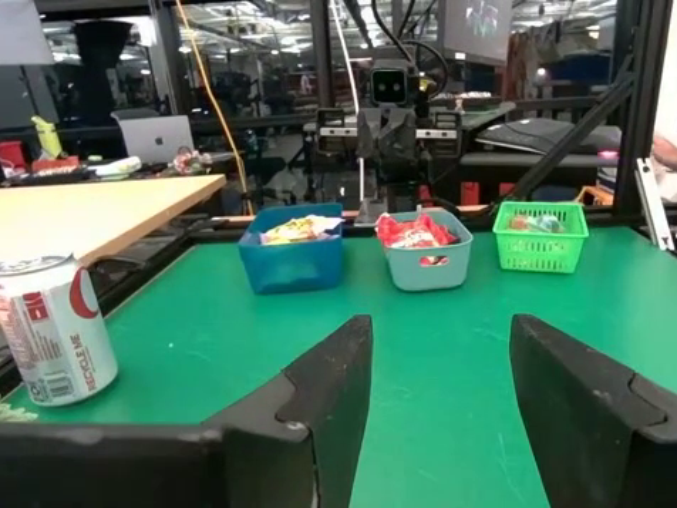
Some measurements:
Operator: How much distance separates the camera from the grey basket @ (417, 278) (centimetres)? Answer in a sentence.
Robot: The grey basket @ (417, 278) has a depth from the camera of 54.0 centimetres.
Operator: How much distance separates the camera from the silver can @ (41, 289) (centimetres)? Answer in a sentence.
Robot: The silver can @ (41, 289) has a depth from the camera of 34.5 centimetres.
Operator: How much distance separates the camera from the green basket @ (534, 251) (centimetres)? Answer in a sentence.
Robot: The green basket @ (534, 251) has a depth from the camera of 57.5 centimetres.
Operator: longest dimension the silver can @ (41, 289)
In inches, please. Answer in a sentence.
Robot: Based on the photo, the length of the silver can @ (41, 289) is estimated at 4.7 inches.
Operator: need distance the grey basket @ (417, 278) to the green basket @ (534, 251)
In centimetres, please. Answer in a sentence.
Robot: The segment joining the grey basket @ (417, 278) and the green basket @ (534, 251) has a length of 15.5 centimetres.
